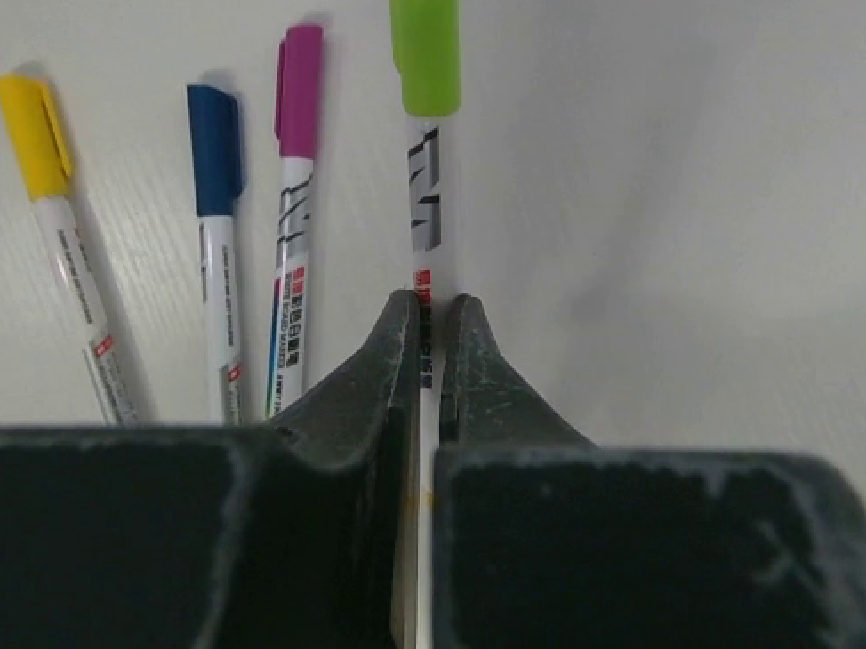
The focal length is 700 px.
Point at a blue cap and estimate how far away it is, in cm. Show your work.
Pixel: (216, 123)
Endpoints: (211, 86), (222, 213)
Size in pixels = sqrt((222 - 211)^2 + (213 - 86)^2) = 127 px
Real size ≈ 4.0 cm
Depth = focal length * real size / size in pixels = 700 * 4.0 / 127 = 22.0 cm
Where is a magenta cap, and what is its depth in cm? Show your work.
Pixel: (303, 45)
Endpoints: (294, 156), (302, 23)
Size in pixels = sqrt((302 - 294)^2 + (156 - 23)^2) = 133 px
Real size ≈ 4.1 cm
Depth = focal length * real size / size in pixels = 700 * 4.1 / 133 = 21.6 cm
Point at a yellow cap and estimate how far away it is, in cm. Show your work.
Pixel: (25, 102)
Endpoints: (18, 75), (55, 194)
Size in pixels = sqrt((55 - 18)^2 + (194 - 75)^2) = 125 px
Real size ≈ 4.0 cm
Depth = focal length * real size / size in pixels = 700 * 4.0 / 125 = 22.4 cm
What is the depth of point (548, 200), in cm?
21.6
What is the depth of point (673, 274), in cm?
21.3
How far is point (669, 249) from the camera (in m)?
0.214
